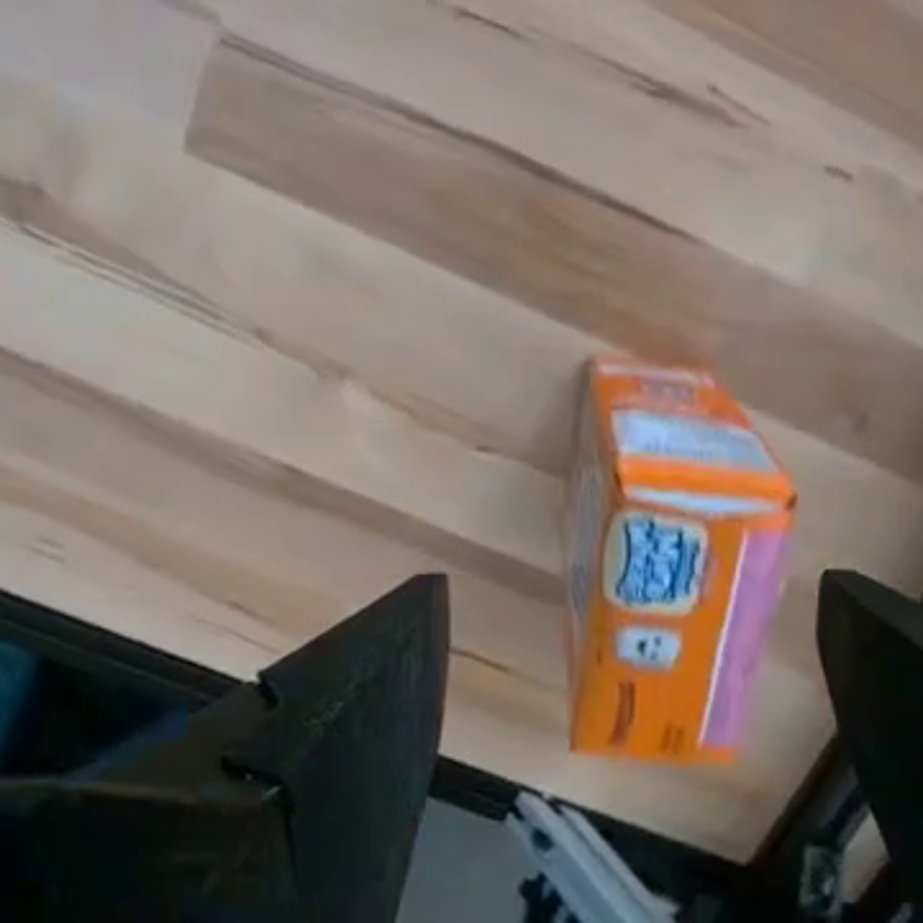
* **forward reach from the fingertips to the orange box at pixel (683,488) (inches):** 2.6
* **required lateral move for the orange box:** right
